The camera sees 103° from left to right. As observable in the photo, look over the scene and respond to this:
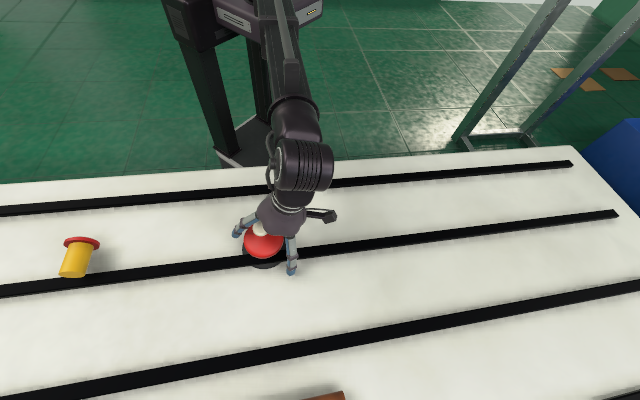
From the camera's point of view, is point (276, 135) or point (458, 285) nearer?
point (276, 135)

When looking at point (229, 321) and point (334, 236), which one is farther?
point (334, 236)

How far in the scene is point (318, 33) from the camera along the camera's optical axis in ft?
9.46

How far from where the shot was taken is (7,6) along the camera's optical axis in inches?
102.62

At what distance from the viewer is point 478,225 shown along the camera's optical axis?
25.34 inches

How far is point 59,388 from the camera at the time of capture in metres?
0.40

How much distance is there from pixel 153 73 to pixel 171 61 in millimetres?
224

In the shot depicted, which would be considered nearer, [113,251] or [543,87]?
[113,251]

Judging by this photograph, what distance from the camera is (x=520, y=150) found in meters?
0.81

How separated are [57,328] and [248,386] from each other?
0.35 m

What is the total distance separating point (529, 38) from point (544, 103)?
0.77 meters

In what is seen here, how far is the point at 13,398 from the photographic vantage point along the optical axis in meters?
0.38

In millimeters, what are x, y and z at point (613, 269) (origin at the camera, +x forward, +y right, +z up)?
(610, 699, -165)

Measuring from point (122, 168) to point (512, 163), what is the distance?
2.07 m

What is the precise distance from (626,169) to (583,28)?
324.6 centimetres

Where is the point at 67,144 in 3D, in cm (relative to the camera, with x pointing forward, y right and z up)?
(173.2, -170.7, 37.5)

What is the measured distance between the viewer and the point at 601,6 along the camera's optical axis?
12.731 ft

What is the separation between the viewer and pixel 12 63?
2.13m

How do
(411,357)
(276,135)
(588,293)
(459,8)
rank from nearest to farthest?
1. (276,135)
2. (411,357)
3. (588,293)
4. (459,8)

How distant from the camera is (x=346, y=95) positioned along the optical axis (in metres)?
2.31

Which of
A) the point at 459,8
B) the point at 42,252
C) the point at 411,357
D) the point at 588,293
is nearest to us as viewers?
the point at 411,357

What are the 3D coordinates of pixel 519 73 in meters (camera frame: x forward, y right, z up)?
(2.800, 2.180, 1.382)

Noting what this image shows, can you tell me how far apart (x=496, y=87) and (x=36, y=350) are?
7.407 feet
